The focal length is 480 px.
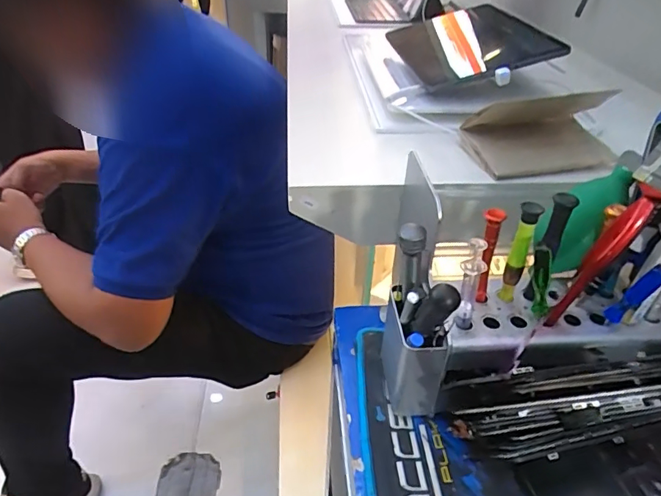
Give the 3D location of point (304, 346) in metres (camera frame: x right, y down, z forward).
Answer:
(-0.054, 0.204, 0.997)

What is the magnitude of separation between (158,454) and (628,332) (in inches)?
53.60

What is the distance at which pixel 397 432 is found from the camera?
0.38 metres

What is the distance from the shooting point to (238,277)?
87.1 centimetres

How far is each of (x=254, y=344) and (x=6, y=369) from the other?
0.41m

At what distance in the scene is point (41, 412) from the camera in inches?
33.35

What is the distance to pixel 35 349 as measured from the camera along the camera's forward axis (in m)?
0.77

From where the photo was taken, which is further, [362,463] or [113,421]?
[113,421]

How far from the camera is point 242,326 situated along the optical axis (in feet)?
3.02

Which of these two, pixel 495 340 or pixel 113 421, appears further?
pixel 113 421

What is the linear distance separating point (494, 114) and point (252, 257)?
502 mm

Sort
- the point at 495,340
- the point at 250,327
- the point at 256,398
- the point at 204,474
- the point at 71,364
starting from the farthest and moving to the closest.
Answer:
the point at 256,398
the point at 204,474
the point at 250,327
the point at 71,364
the point at 495,340

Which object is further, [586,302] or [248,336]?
[248,336]

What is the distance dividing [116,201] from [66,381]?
340 mm

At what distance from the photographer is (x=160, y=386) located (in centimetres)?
135.9

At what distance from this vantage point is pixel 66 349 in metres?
0.77

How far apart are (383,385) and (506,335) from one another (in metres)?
0.12

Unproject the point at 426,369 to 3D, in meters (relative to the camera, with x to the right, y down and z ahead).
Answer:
(0.070, 0.088, 0.351)

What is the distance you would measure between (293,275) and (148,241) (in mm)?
283

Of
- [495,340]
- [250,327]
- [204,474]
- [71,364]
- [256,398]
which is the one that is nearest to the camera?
[495,340]

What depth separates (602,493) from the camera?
0.32 m

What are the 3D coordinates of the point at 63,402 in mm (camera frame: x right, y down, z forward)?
(-465, 269, 840)

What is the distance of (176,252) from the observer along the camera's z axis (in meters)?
0.72
